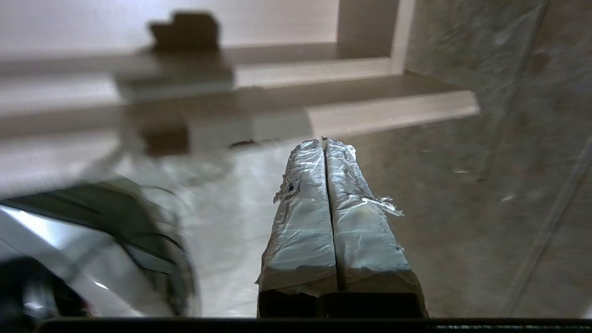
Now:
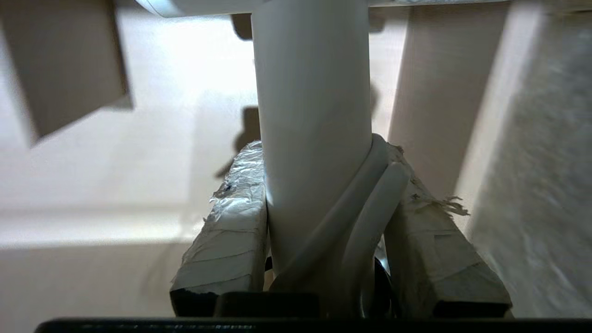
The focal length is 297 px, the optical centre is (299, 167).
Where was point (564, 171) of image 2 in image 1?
[460, 29]
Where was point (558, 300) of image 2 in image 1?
[462, 118]
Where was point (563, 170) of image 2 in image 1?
[460, 28]
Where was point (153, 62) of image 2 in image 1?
out of view
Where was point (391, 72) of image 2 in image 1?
out of view
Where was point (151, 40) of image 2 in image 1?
out of view
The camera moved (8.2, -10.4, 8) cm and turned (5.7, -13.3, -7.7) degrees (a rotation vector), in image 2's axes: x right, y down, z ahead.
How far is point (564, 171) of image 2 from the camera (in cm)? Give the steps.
In image 1: (460, 29)
Lens distortion: small
With the camera's turn undone = (460, 29) rotated by (-5.7, 13.3, 7.7) degrees = (573, 73)
Disparity in y = 73 - 171 = -98 px
Pixels from centre = 73 - 167 = -94 px
Depth = (focal length * move down - pixels from centre * move ahead) / disparity = (297 * (-10.4) - (-94) * 8) / (-98) = (-3088.8 - (-752)) / (-98) = -2336.8 / (-98) = 23.8 cm
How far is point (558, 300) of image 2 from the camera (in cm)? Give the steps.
In image 1: (462, 118)
Lens distortion: small
With the camera's turn undone = (462, 118) rotated by (-5.7, 13.3, 7.7) degrees = (569, 173)
Disparity in y = 173 - 300 = -127 px
Pixels from centre = 173 - 167 = 6 px
Depth = (focal length * move down - pixels from centre * move ahead) / disparity = (297 * (-10.4) - 6 * 8) / (-127) = (-3088.8 - 48) / (-127) = -3136.8 / (-127) = 24.7 cm
